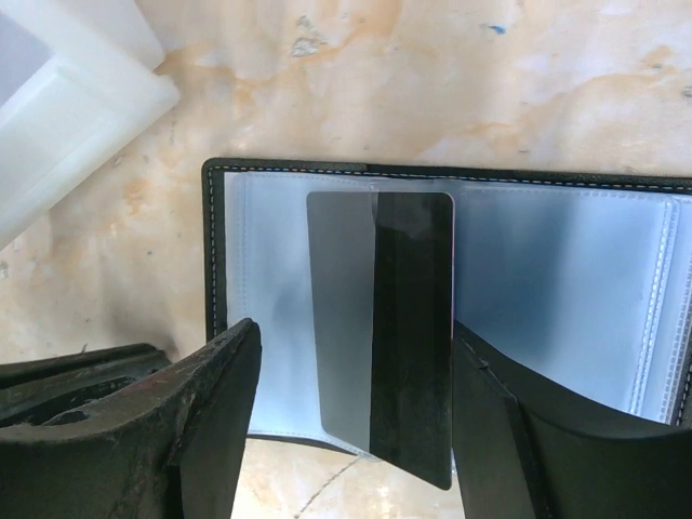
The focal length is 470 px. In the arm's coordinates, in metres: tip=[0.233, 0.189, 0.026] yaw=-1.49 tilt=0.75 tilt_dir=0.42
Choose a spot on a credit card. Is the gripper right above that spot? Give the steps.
Credit card: pixel (343, 323)
Where the gripper would land: (354, 323)
Gap right in the image ≈ -0.005 m
Gap up in the image ≈ -0.001 m
Image right, in the arm's axes = (cos(yaw), sin(yaw)) = (cos(-1.49), sin(-1.49)) = (0.081, -0.997)
Image up, in the arm's axes = (-sin(yaw), cos(yaw)) = (0.997, 0.081)
Move = gap right * image right + gap up * image up = -0.005 * (0.081, -0.997) + (-0.001) * (0.997, 0.081) = (-0.001, 0.005) m
New position = tip + move = (0.233, 0.189) + (-0.001, 0.005) = (0.232, 0.194) m
Distance to move = sqrt((-0.001)^2 + 0.005^2) = 0.005 m
Lined up (within 0.02 m)? 0.005 < 0.02, so yes
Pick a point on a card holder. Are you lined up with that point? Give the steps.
Card holder: pixel (575, 281)
Where the gripper would land: (354, 323)
Gap right in the image ≈ 0.066 m
Gap up in the image ≈ 0.018 m
Image right, in the arm's axes = (cos(yaw), sin(yaw)) = (cos(-1.49), sin(-1.49)) = (0.081, -0.997)
Image up, in the arm's axes = (-sin(yaw), cos(yaw)) = (0.997, 0.081)
Move = gap right * image right + gap up * image up = 0.066 * (0.081, -0.997) + 0.018 * (0.997, 0.081) = (0.023, -0.064) m
New position = tip + move = (0.233, 0.189) + (0.023, -0.064) = (0.256, 0.125) m
Distance to move = sqrt(0.023^2 + (-0.064)^2) = 0.068 m
Lined up (within 0.02 m)? 0.068 >= 0.02, so no
